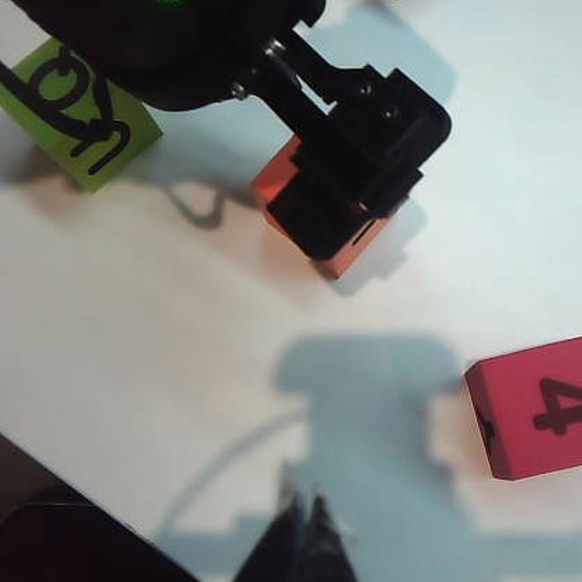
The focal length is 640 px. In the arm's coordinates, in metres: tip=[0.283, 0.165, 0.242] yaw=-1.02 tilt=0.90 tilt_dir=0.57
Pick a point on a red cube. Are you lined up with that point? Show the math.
Red cube: at (549, 415)
Where the gripper would land if lowered vertically: (357, 499)
Gap right in the image ≈ 0.080 m
Gap up in the image ≈ 0.034 m
Image right, in the arm's axes = (cos(yaw), sin(yaw)) = (cos(-1.02), sin(-1.02)) = (0.523, -0.852)
Image up, in the arm's axes = (-sin(yaw), cos(yaw)) = (0.852, 0.523)
Move = gap right × image right + gap up × image up = 0.080 × (0.523, -0.852) + 0.034 × (0.852, 0.523) = (0.071, -0.050) m
New position = tip + move = (0.283, 0.165) + (0.071, -0.050) = (0.354, 0.115) m
Length of the move = √(0.071² + (-0.050)²) = 0.087 m
Lined up (within 0.02 m)? 0.087 ≥ 0.02, so no
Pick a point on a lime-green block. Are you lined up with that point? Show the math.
Lime-green block: at (56, 75)
Where the gripper would land if lowered vertically: (357, 499)
Gap right in the image ≈ -0.151 m
Gap up in the image ≈ 0.192 m
Image right, in the arm's axes = (cos(yaw), sin(yaw)) = (cos(-1.02), sin(-1.02)) = (0.523, -0.852)
Image up, in the arm's axes = (-sin(yaw), cos(yaw)) = (0.852, 0.523)
Move = gap right × image right + gap up × image up = -0.151 × (0.523, -0.852) + 0.192 × (0.852, 0.523) = (0.085, 0.229) m
New position = tip + move = (0.283, 0.165) + (0.085, 0.229) = (0.368, 0.394) m
Length of the move = √(0.085² + 0.229²) = 0.244 m
Lined up (within 0.02 m)? 0.244 ≥ 0.02, so no
